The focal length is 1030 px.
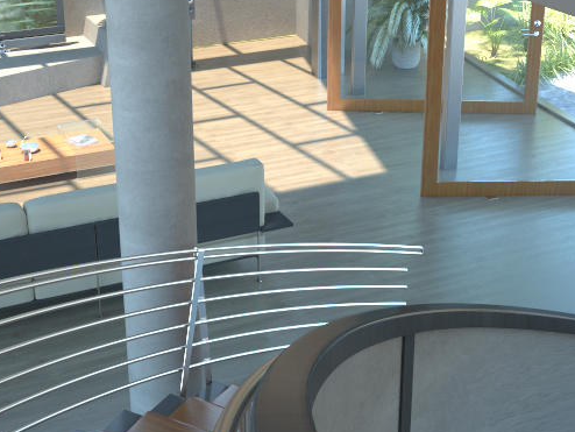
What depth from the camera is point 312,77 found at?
41.5 ft

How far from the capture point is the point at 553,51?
28.9 feet

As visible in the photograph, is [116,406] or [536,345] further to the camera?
[116,406]

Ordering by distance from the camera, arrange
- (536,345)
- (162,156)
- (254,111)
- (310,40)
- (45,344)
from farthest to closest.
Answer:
(310,40) > (254,111) > (45,344) > (536,345) > (162,156)

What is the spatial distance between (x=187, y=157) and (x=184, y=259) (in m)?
0.48

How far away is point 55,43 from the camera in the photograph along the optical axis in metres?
12.8

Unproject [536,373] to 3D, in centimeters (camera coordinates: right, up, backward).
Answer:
(122, -77, -519)

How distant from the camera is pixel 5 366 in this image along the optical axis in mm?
6845

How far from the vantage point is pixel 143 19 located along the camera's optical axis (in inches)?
177

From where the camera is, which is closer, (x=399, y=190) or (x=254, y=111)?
(x=399, y=190)

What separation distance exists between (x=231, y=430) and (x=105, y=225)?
541cm

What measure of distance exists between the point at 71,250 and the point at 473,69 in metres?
3.86

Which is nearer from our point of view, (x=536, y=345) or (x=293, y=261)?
(x=536, y=345)

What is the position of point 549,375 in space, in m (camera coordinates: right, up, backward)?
(1.31, -0.79, -5.29)

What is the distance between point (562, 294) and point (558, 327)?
2.71 m

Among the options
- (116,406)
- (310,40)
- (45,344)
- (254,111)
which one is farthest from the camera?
(310,40)

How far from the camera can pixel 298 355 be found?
2434 mm

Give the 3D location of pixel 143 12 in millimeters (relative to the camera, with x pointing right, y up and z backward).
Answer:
(-633, 896, -4477)

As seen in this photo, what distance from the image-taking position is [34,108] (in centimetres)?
1158

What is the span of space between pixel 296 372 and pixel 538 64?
720cm

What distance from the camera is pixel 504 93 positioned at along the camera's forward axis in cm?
896

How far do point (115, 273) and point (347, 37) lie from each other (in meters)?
4.81

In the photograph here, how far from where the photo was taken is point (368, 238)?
857 centimetres
